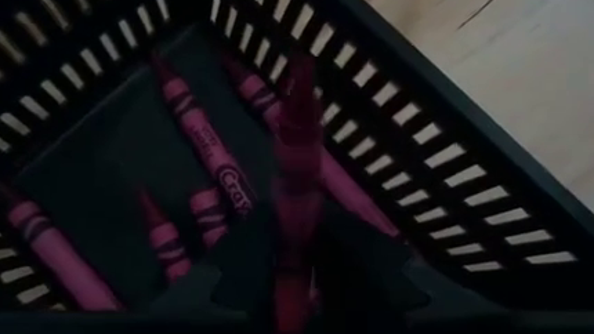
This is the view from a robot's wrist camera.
Looking through the camera, the magenta crayon @ x=80, y=279 is about 12.1 centimetres away.
Getting the TCP in line with the magenta crayon @ x=80, y=279 takes 5.9 centimetres to the left and 2.1 centimetres down.
Relative to the gripper's fingertips, the black basket @ x=10, y=95 is positioned 7.6 centimetres to the left, 2.7 centimetres up and 1.8 centimetres forward.
Along where the gripper points, the separation between its tips and the pink crayon @ x=206, y=203 is 2.2 centimetres.
The side of the gripper that the pink crayon @ x=206, y=203 is on is the left.
